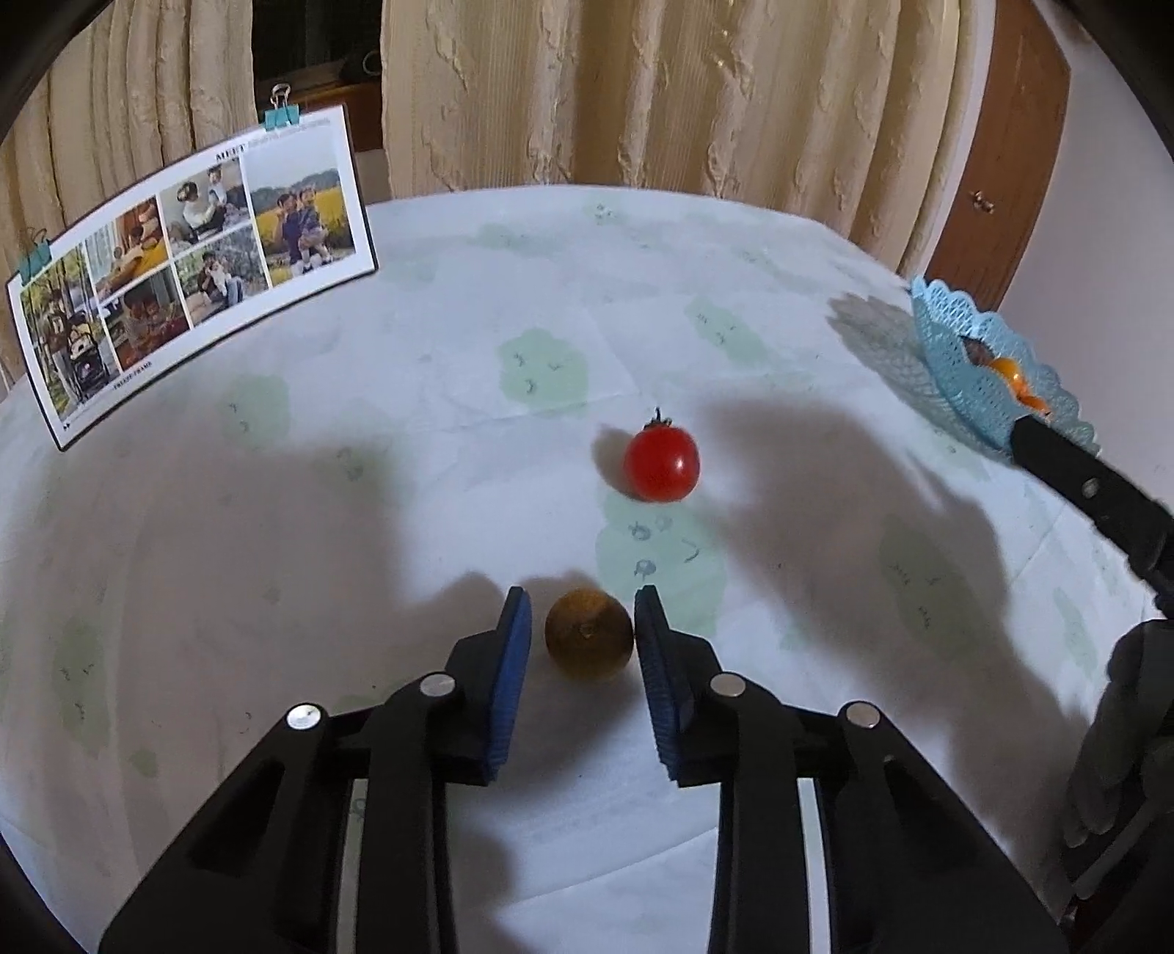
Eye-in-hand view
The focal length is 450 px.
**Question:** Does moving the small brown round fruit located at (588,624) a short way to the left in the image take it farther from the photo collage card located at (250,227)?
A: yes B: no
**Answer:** B: no

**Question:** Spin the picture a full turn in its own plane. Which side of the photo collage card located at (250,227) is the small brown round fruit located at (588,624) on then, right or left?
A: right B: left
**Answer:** A: right

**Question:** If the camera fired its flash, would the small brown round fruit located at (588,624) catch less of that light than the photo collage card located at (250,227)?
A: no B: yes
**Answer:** A: no

